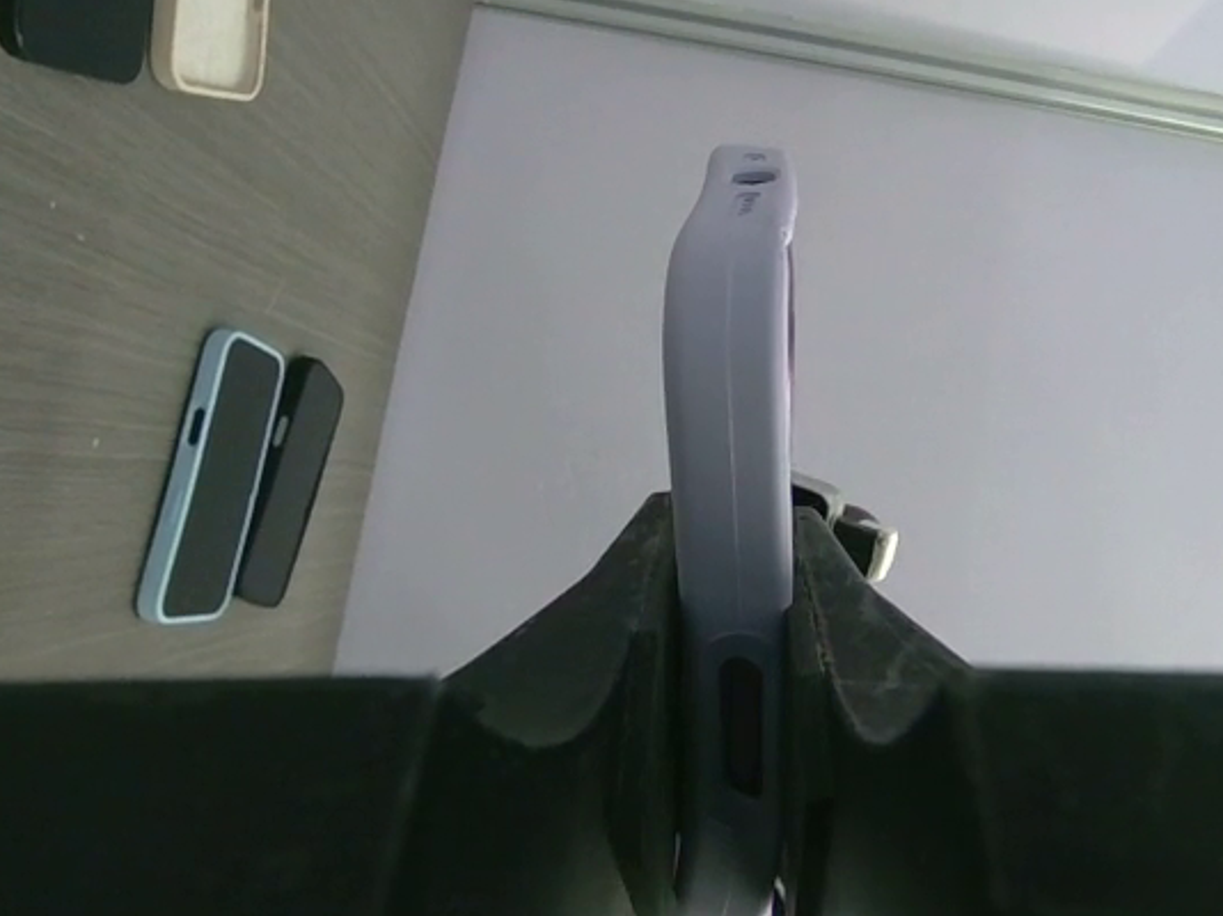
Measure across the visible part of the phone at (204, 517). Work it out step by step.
Actual size ~ 15.2 cm
Edges: (177, 621), (251, 337)
Size in pixels = sqrt((251 - 177)**2 + (621 - 337)**2) = 293 px
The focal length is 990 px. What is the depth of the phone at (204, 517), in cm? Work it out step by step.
Distance from the camera = focal length * actual size / size in pixels = 990 * 15.2 / 293 = 51.4 cm
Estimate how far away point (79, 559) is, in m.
0.429
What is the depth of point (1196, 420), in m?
0.880
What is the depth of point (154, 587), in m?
0.480
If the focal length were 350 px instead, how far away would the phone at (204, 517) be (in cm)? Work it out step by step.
Distance from the camera = focal length * actual size / size in pixels = 350 * 15.2 / 293 = 18.2 cm
